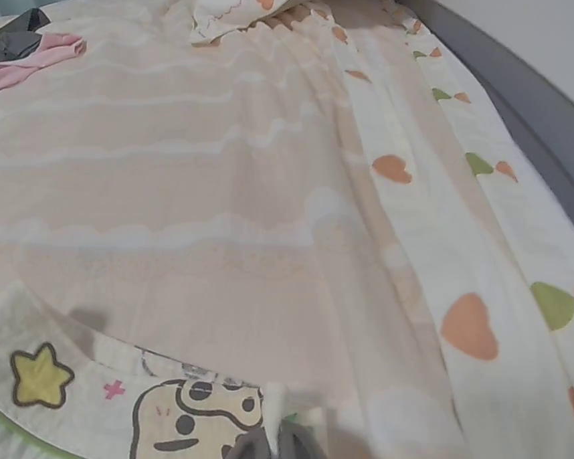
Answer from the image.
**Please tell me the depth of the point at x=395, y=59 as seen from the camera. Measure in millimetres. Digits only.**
330

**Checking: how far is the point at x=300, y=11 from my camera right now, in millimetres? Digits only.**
396

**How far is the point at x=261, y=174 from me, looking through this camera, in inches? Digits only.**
7.1

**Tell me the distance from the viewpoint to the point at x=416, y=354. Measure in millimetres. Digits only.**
106

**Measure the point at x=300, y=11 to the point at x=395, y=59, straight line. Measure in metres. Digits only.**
0.150

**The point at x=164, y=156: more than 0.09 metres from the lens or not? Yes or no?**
Yes.

